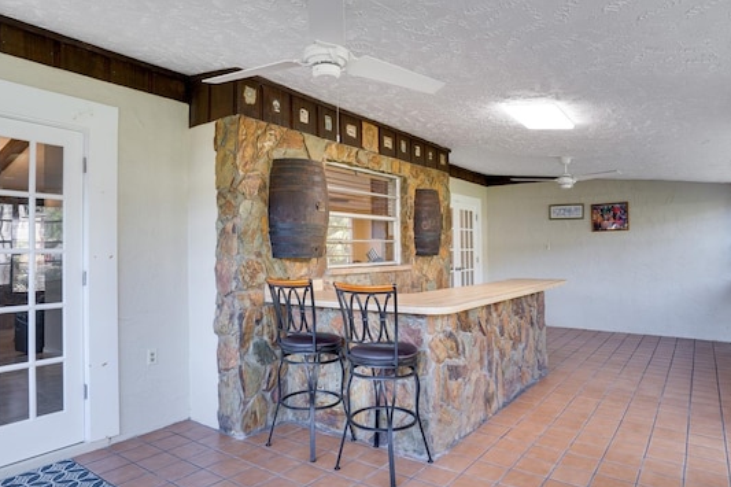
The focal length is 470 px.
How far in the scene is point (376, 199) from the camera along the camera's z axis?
16.3ft

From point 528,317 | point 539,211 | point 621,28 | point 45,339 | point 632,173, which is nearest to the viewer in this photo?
point 621,28

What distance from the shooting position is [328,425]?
3279 millimetres

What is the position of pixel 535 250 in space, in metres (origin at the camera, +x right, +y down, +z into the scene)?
(2.74, 0.11, 7.58)

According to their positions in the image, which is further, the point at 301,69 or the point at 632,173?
the point at 632,173

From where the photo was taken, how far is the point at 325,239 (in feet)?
12.0

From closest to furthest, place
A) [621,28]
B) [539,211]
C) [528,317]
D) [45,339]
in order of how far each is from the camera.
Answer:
[621,28], [45,339], [528,317], [539,211]

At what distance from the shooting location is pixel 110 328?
9.90ft

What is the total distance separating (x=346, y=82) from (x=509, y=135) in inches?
71.2

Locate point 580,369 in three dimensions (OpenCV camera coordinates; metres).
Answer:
(2.20, 1.29, 4.80)

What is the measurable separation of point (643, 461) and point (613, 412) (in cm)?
87

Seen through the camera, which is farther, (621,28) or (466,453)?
(466,453)

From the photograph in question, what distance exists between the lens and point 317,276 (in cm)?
378

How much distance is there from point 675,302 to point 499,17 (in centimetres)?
593

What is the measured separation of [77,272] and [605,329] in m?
6.78

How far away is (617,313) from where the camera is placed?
688 centimetres

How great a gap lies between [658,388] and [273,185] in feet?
12.2

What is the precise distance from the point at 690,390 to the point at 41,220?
16.7ft

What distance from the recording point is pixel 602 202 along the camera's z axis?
6.98 metres

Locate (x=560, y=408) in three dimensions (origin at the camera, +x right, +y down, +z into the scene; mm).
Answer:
(1512, 1279, 3650)

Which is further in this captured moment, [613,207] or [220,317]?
[613,207]

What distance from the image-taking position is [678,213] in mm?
6433

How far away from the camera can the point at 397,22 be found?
228cm
